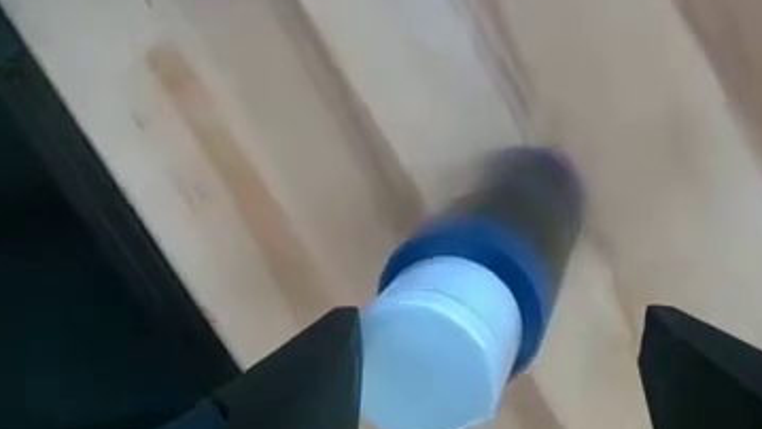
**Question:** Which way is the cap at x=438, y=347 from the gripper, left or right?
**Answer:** left

